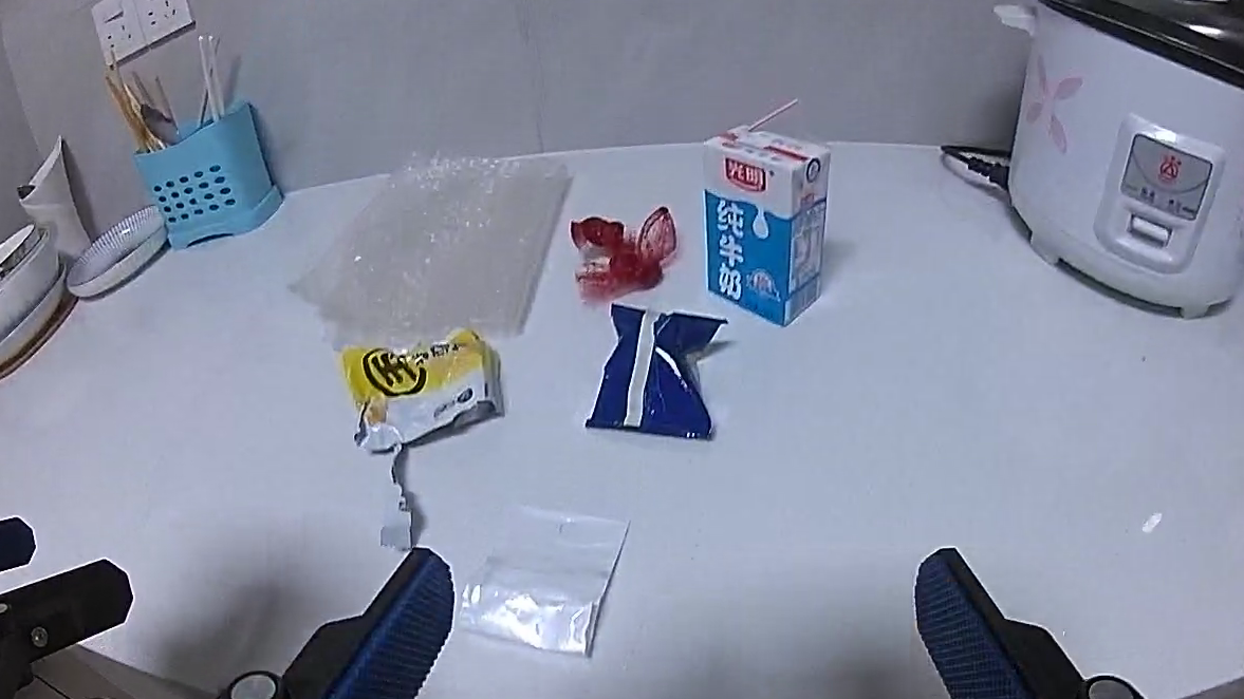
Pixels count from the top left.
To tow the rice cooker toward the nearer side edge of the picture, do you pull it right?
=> Yes
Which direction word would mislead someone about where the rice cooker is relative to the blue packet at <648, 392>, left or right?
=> Left
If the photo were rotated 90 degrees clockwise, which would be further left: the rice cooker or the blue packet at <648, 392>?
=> The blue packet
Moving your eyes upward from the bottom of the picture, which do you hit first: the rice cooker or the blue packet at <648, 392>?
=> The blue packet
